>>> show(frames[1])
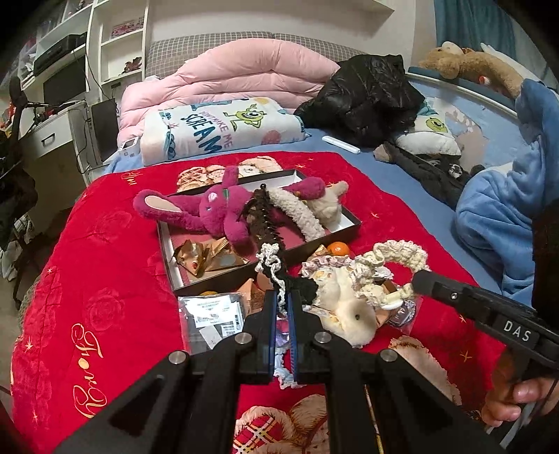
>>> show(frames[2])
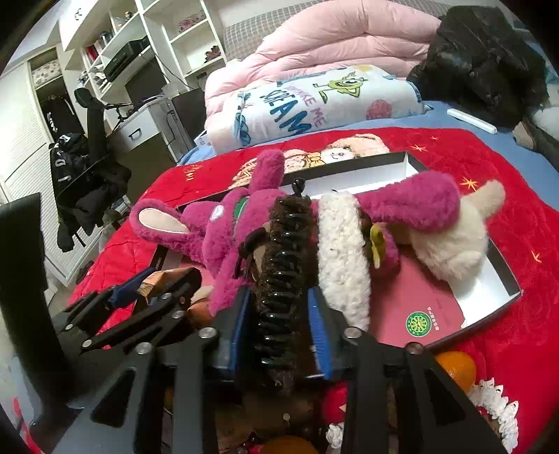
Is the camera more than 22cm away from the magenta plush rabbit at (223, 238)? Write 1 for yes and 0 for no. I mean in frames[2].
0

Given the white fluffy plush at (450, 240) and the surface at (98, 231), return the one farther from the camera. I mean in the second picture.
surface at (98, 231)

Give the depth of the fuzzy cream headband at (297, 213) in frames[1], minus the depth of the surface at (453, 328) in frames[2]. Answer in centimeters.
22.0

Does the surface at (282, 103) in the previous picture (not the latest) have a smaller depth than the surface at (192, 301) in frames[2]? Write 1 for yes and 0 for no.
0

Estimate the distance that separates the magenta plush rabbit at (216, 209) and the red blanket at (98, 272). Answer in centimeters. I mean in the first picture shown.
23.3

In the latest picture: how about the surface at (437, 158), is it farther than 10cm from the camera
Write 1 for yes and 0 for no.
1

